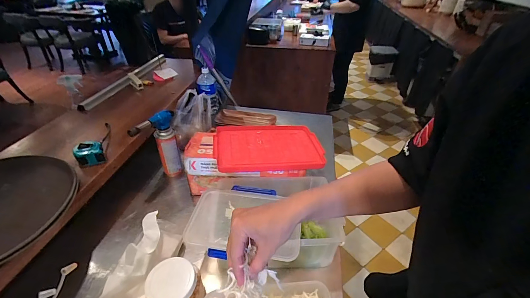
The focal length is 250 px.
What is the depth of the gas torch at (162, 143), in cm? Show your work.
Edge pixels: (137, 124), (182, 172)
True span ≈ 20.3 cm
Span in the image = √((182 - 137)² + (172 - 124)²) = 66 px
Distance = focal length × true span / span in the image = 250 × 20.3 / 66 = 76.9 cm
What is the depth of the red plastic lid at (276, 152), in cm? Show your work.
Edge pixels: (213, 149), (324, 149)
True span ≈ 33.7 cm
Span in the image = 324 - 213 = 111 px
Distance = focal length × true span / span in the image = 250 × 33.7 / 111 = 75.9 cm
